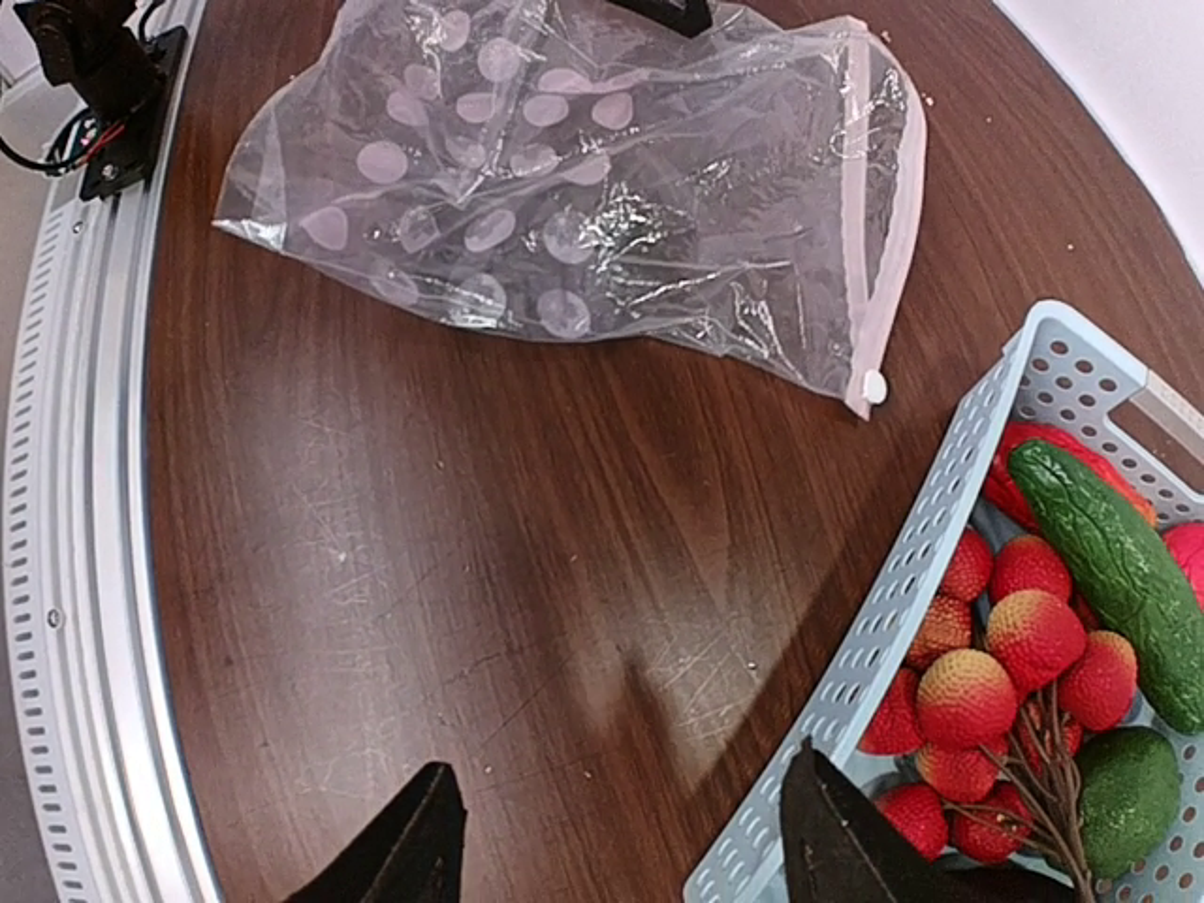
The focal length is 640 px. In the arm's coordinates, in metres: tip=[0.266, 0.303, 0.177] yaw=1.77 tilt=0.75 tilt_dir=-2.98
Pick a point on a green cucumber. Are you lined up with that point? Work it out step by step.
Green cucumber: pixel (1110, 546)
Going straight down, the gripper lands at: (612, 714)
Gap right in the image ≈ 0.195 m
Gap up in the image ≈ 0.046 m
Image right, in the arm's axes = (cos(yaw), sin(yaw)) = (cos(1.77), sin(1.77)) = (-0.198, 0.980)
Image up, in the arm's axes = (-sin(yaw), cos(yaw)) = (-0.980, -0.198)
Move = gap right · image right + gap up · image up = 0.195 · (-0.198, 0.980) + 0.046 · (-0.980, -0.198) = (-0.084, 0.182) m
Target = tip + move = (0.266, 0.303) + (-0.084, 0.182) = (0.182, 0.485) m
Distance to move = √((-0.084)² + 0.182²) = 0.200 m
Lined up (within 0.02 m)? 0.200 ≥ 0.02, so no
